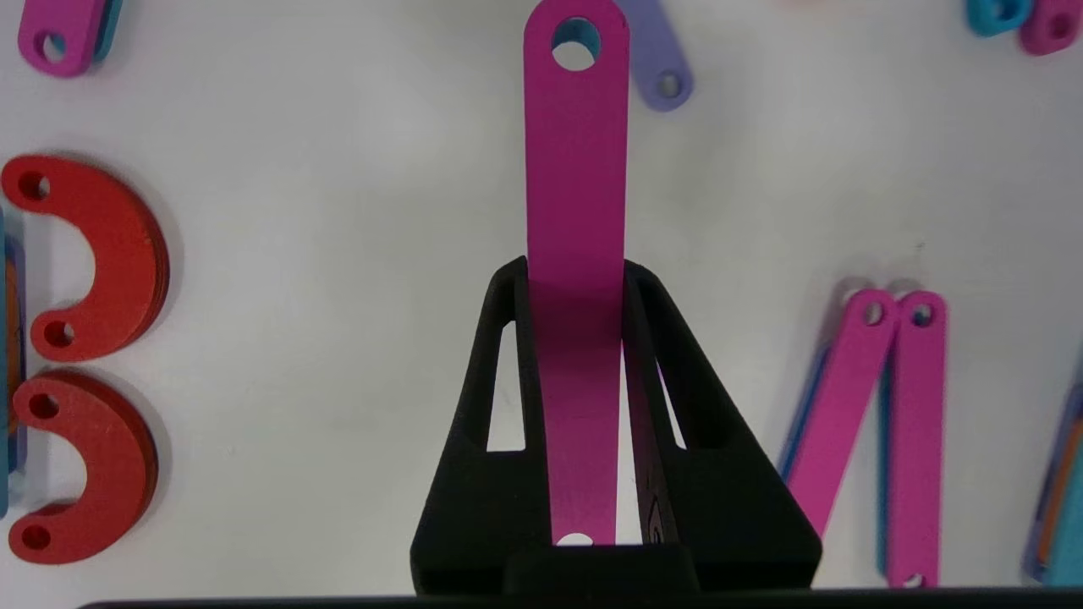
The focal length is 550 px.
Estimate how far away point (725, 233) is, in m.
0.208
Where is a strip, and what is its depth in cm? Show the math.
Location: (574, 169)
Opposite edges: (528, 271), (623, 271)
Span in the image = 623 − 528 = 95 px
Actual span ≈ 2.0 cm
Depth = focal length × actual span ÷ span in the image = 550 × 2.0 ÷ 95 = 11.6 cm
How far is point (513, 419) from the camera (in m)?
0.211
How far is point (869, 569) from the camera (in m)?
0.229
